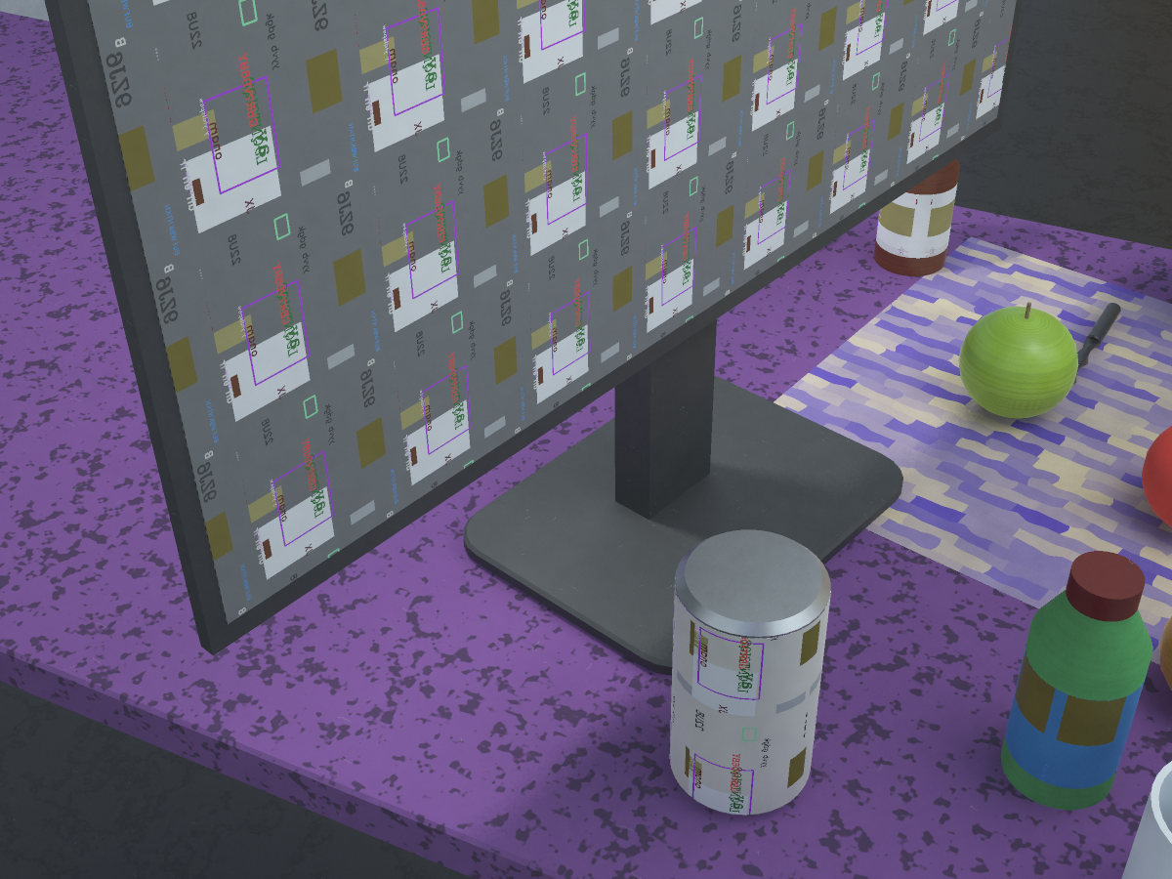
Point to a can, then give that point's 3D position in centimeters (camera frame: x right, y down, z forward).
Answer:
(746, 670), at (6.7, 9.6, 61.8)

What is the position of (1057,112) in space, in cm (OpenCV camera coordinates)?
(93.4, -64.8, 295.0)

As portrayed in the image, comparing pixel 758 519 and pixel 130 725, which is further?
pixel 758 519

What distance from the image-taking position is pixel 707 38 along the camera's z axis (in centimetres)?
67.3

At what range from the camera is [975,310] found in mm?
1016

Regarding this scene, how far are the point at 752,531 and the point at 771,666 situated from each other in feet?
0.210

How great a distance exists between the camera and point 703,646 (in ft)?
2.037

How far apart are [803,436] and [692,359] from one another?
0.125 meters

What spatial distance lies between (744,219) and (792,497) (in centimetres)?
17.2

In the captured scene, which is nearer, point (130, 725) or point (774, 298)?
point (130, 725)

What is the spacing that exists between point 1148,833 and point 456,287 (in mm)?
353

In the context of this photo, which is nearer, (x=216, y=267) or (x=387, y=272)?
(x=216, y=267)

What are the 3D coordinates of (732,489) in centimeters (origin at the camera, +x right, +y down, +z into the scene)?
(8.4, 2.9, 85.1)

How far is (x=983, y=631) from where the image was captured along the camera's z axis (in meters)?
0.772

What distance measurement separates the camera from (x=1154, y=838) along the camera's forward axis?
584 mm

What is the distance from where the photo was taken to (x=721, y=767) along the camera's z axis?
0.658m

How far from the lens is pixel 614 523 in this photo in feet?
2.718

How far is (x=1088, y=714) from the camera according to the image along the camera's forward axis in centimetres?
64.2
